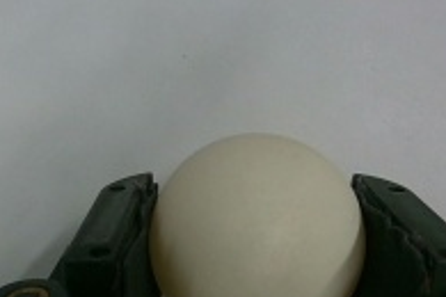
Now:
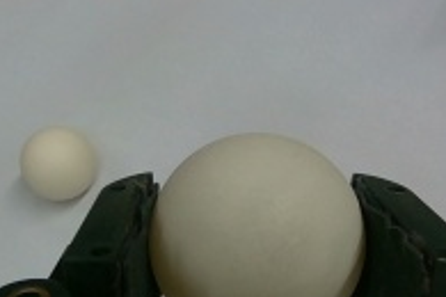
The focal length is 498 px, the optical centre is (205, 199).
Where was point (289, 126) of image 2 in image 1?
[313, 48]
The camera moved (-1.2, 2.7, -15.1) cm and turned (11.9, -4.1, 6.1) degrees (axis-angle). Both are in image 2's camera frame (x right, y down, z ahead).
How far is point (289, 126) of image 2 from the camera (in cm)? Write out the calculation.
Match in image 1: (313, 48)
Lens distortion: small
Without the rotation = (313, 48) rotated by (-11.9, 4.1, -6.1) degrees = (335, 142)
Parallax in x = 335 - 289 = 46 px
Pixels from centre = 335 - 205 = 130 px
Depth = (focal length * move right - pixels from centre * move ahead) / parallax = (498 * (-1.2) - 130 * (-15.1)) / 46 = (-597.6 - (-1963)) / 46 = 1365.4 / 46 = 29.7 cm
